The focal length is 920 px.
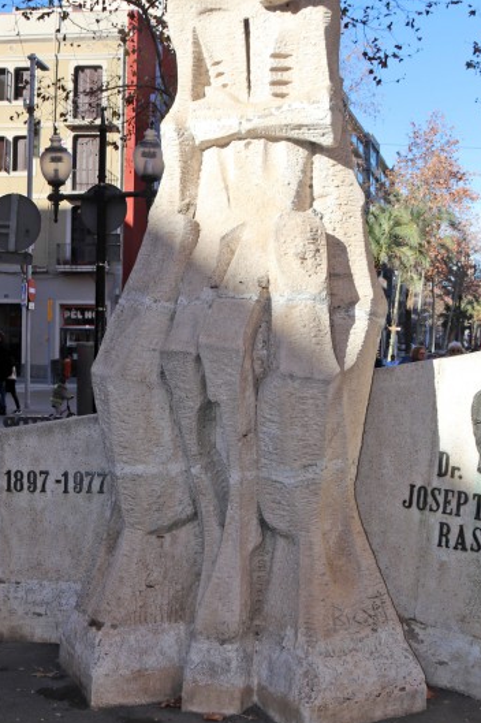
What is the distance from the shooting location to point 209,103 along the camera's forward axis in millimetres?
4416

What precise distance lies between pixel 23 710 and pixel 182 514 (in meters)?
1.12

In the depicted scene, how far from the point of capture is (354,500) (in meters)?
4.28

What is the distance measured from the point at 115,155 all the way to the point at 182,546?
34.1 m

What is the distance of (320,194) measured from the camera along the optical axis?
14.2 ft

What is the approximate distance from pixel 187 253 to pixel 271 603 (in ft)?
5.48

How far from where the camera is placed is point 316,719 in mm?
3833

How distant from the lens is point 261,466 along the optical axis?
4.13 metres

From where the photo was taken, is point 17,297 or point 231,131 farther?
point 17,297

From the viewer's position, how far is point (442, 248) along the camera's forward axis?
47.2 m

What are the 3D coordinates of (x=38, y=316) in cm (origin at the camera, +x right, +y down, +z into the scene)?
(-838, -187, 3813)

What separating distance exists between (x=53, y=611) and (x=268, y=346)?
2004mm

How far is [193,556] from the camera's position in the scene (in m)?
4.37

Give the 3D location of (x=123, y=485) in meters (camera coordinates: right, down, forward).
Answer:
(-0.54, 0.58, 4.26)

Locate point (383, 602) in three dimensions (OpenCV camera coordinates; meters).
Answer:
(0.65, 1.09, 4.19)

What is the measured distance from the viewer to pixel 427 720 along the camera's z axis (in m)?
4.07

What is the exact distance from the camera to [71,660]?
173 inches

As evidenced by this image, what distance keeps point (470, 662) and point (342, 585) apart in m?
0.79

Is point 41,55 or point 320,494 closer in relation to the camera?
point 320,494

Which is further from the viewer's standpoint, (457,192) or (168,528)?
(457,192)

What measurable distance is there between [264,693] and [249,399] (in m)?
1.31
